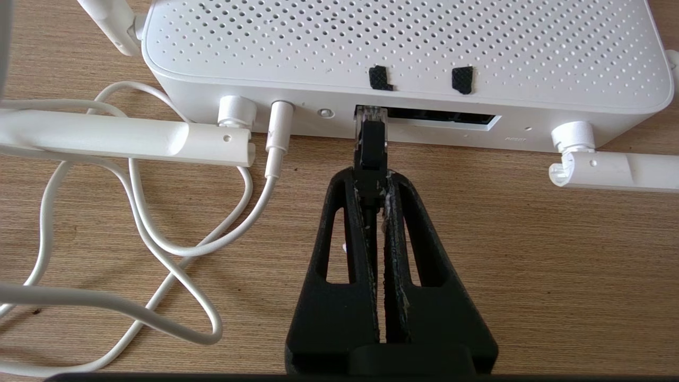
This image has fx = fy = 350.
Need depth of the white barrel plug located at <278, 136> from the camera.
Approx. 12.4 centimeters.

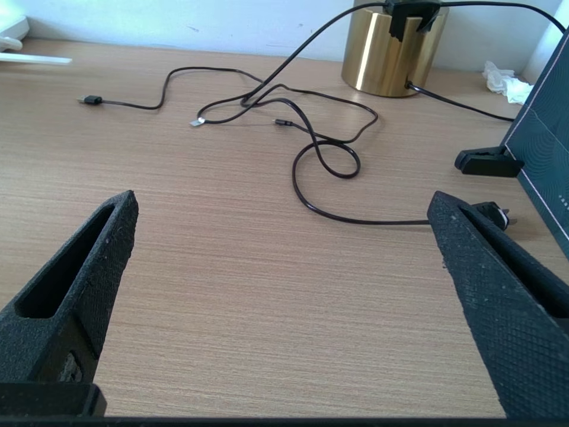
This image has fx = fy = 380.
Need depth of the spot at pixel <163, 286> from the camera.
Approx. 28.1 centimeters.

